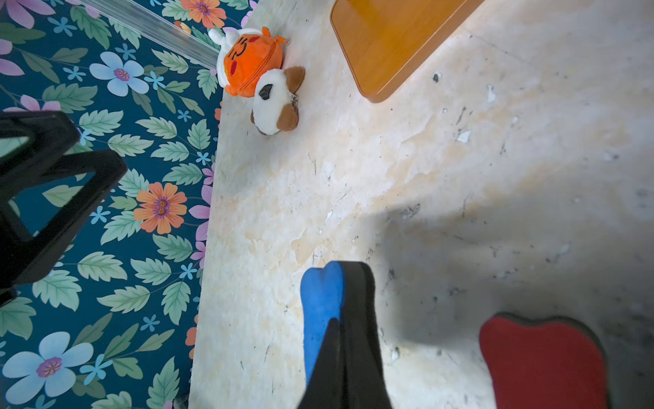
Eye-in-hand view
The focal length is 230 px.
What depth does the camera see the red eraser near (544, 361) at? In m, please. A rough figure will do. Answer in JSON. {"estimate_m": 0.08}
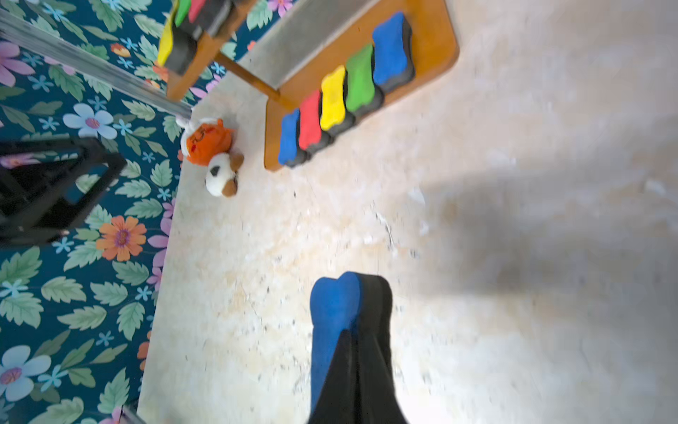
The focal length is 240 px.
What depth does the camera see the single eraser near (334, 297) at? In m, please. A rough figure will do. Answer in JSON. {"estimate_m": 0.10}
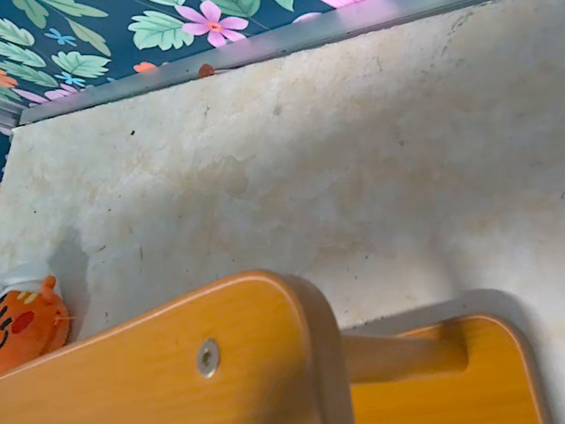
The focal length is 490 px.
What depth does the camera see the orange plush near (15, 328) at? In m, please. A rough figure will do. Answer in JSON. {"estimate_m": 0.42}
